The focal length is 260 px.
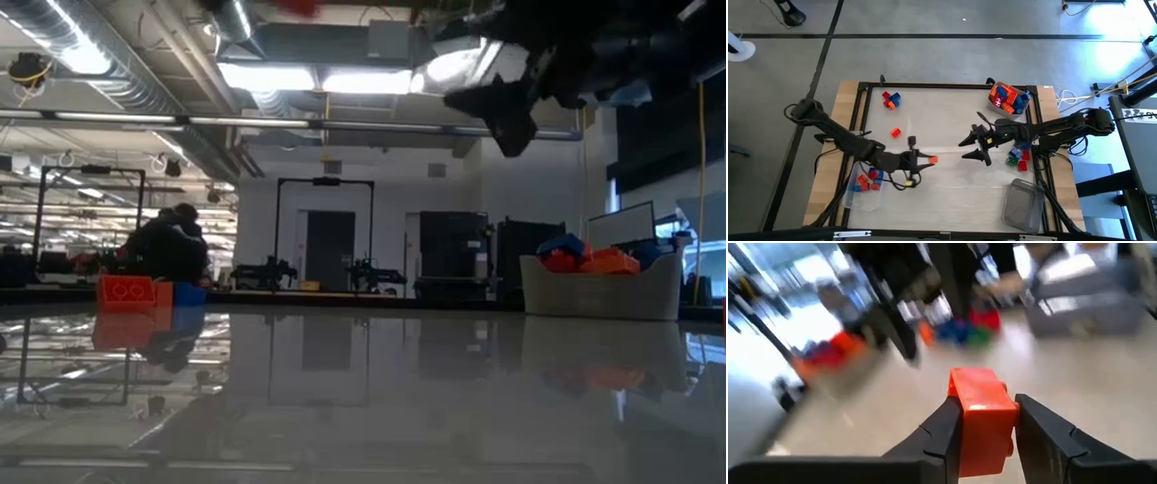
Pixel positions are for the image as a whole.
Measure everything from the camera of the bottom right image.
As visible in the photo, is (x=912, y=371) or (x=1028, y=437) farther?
(x=912, y=371)

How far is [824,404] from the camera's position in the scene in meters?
0.553

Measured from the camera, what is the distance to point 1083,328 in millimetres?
413

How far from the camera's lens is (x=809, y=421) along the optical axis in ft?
1.729

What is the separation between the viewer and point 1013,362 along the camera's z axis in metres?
0.451

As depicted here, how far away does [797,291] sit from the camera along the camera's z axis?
10.426 feet

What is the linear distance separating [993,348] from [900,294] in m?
0.281

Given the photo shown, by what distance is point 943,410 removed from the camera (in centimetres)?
8.9

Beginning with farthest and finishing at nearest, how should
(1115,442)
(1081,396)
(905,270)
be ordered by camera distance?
(1081,396), (1115,442), (905,270)

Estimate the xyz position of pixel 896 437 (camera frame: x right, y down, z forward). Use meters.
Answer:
(-0.074, 0.118, 0.416)

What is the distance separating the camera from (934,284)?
26.1 centimetres

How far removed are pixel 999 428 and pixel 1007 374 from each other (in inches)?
14.14

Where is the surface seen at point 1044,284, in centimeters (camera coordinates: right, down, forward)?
(22.8, -17.7, 55.3)

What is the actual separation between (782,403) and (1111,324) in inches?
26.63

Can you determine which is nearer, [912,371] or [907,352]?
[907,352]

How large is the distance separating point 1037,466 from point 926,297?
23.2 centimetres

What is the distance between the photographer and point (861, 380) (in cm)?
56.7
